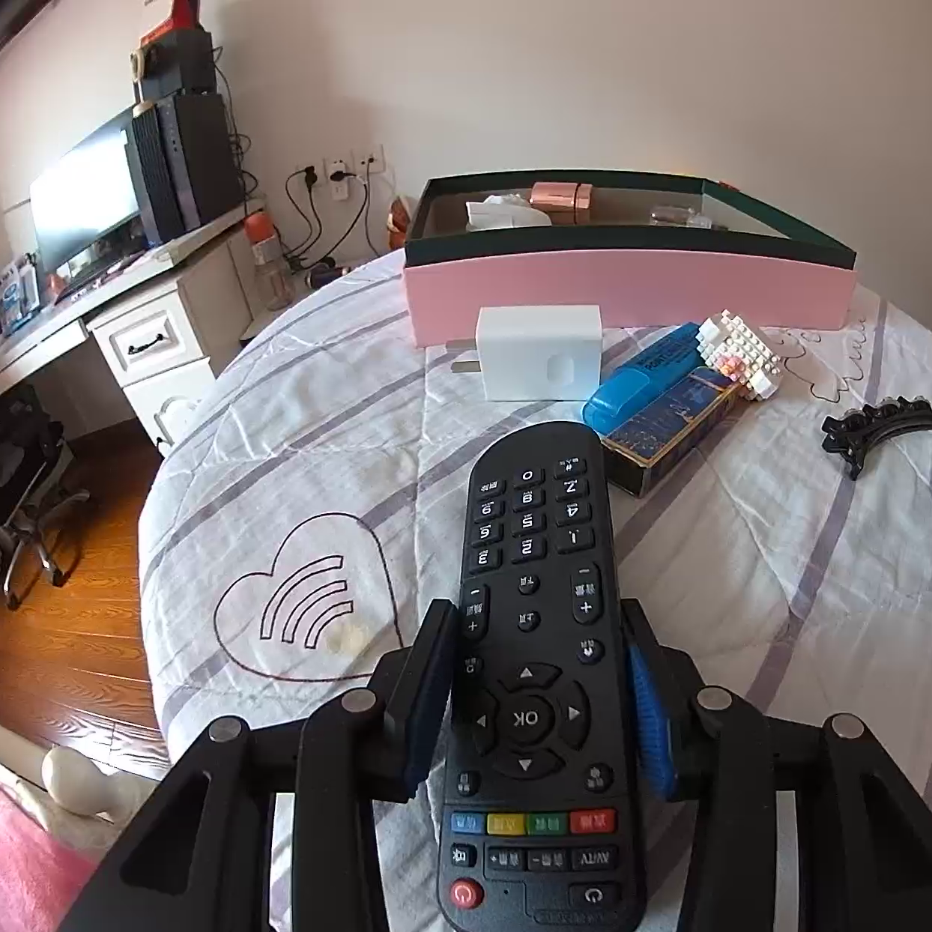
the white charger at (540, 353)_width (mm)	48
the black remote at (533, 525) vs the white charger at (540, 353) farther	white charger
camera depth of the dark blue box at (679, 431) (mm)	156
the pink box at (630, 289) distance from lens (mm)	223
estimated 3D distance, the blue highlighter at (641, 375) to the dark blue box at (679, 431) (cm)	3.5
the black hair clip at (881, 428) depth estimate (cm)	16.3
